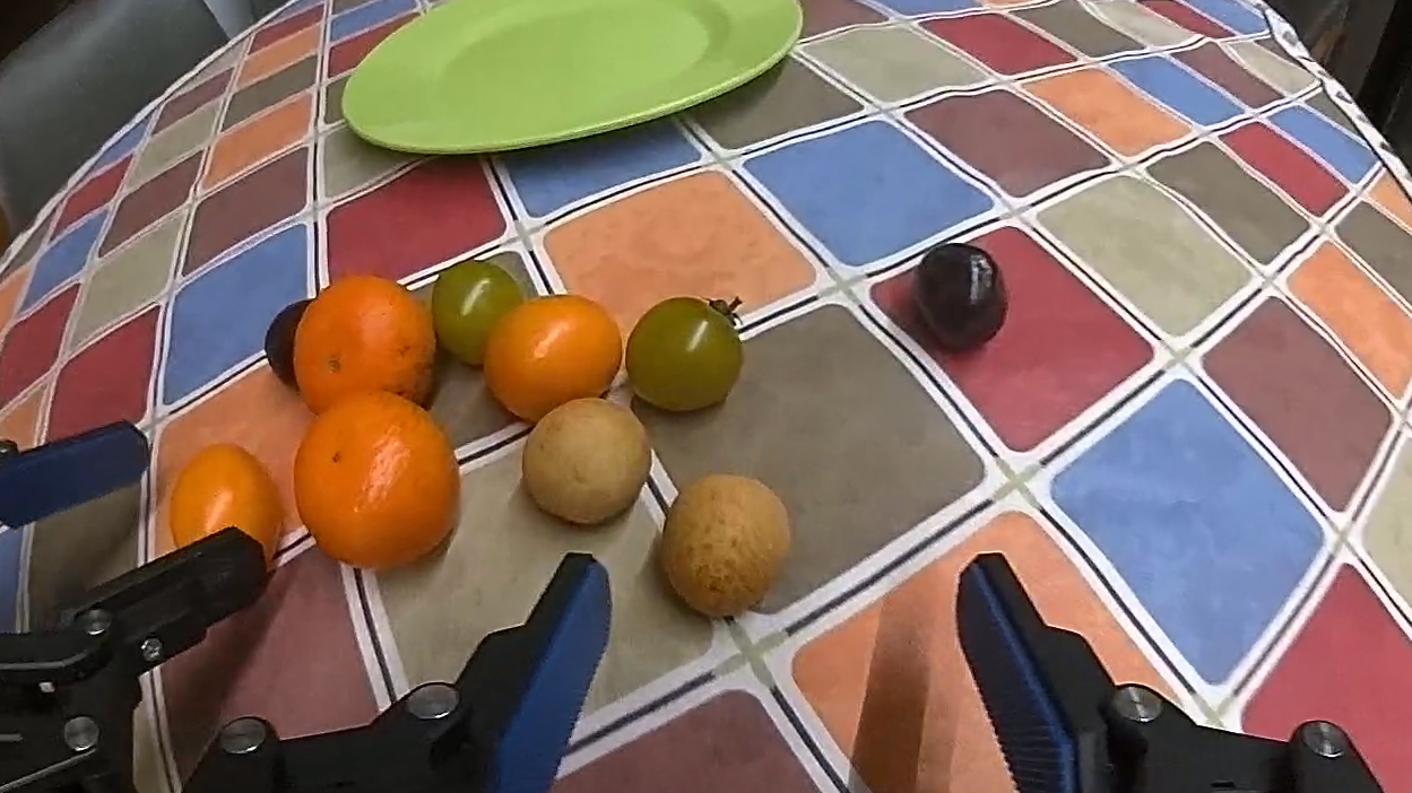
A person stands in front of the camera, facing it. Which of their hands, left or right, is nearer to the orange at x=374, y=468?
right

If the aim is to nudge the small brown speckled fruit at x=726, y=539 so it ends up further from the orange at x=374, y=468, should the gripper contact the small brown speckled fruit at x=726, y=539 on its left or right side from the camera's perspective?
left

